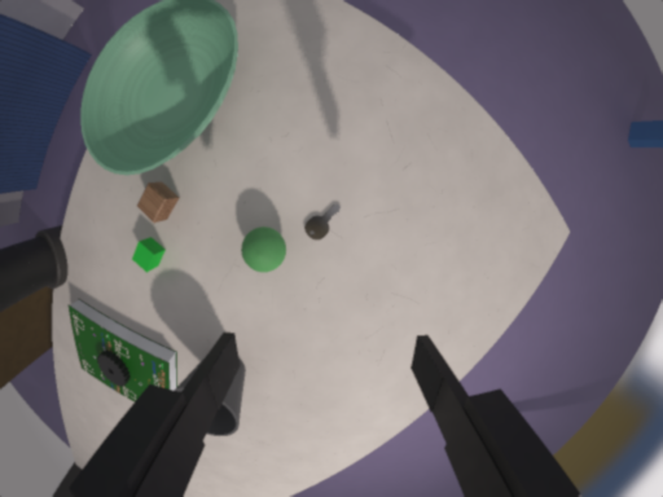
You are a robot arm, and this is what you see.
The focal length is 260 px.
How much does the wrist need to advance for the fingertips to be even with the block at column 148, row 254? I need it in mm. Approximately 89 millimeters.
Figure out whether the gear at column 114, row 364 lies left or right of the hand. The answer is left.
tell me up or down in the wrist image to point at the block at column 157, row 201 Go up to aim at the block at column 157, row 201.
